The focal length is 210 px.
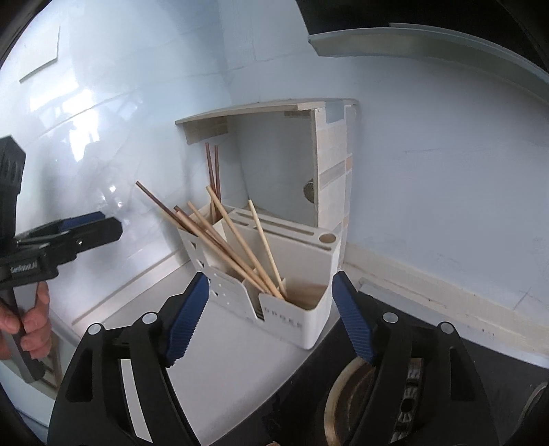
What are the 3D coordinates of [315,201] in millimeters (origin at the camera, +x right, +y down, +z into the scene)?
(50, -27, 250)

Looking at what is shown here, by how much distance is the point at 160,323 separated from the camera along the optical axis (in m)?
0.067

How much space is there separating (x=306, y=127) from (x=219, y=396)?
0.439 metres

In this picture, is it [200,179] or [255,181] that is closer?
[200,179]

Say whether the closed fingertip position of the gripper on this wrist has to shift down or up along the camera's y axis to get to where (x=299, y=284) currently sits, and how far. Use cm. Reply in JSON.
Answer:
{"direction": "down", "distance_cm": 3.7}

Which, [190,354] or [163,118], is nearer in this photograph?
[190,354]

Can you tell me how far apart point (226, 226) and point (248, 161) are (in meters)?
0.251

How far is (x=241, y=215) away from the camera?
10.99 inches

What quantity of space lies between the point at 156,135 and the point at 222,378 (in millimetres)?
424

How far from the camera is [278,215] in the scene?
51.0cm

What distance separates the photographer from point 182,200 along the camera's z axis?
41.7cm

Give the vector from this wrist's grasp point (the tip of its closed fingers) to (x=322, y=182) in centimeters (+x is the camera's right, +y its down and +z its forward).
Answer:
(5.6, -8.7, 11.2)

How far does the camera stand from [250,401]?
210mm

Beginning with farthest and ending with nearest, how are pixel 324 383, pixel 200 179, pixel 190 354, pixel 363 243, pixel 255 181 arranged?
pixel 255 181, pixel 200 179, pixel 363 243, pixel 190 354, pixel 324 383

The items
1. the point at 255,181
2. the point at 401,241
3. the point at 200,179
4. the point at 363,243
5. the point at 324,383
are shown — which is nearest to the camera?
the point at 324,383

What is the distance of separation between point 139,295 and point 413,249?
1.800 ft

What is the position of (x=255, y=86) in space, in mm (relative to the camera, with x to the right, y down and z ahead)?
(-36, -271, 352)

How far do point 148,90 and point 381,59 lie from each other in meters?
0.381

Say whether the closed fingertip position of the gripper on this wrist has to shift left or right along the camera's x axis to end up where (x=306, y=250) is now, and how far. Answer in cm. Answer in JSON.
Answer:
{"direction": "right", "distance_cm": 3.3}

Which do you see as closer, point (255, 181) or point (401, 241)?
point (401, 241)

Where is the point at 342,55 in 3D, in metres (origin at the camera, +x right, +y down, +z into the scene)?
(0.074, -0.183, 0.165)

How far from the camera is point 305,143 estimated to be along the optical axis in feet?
1.146

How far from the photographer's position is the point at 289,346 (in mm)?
279

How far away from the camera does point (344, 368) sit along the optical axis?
230 millimetres

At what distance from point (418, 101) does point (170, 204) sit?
1.527 feet

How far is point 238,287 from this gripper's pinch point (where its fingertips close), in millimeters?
149

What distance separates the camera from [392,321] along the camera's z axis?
2.57 inches
